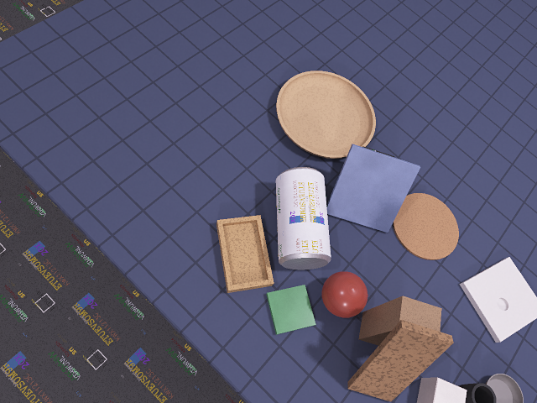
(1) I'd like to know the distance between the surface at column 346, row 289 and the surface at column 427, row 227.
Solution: Roughly 0.195 metres.
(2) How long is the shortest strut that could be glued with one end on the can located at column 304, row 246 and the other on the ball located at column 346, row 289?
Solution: Roughly 0.014 metres.
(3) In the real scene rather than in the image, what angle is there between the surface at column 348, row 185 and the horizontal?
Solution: Roughly 50°.
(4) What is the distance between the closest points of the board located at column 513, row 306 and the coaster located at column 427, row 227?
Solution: Roughly 0.041 metres.
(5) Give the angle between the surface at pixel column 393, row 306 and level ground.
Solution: Roughly 90°.
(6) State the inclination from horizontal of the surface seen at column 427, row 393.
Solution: Roughly 90°.
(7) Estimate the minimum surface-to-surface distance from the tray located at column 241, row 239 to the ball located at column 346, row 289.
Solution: Roughly 0.061 metres.
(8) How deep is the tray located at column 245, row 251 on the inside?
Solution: Roughly 0.009 metres.
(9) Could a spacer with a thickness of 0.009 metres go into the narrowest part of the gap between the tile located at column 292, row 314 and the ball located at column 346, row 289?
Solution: Yes.
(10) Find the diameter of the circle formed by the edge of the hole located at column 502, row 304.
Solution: Roughly 0.018 metres.
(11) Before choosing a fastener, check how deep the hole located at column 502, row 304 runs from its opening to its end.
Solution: Roughly 0.004 metres.
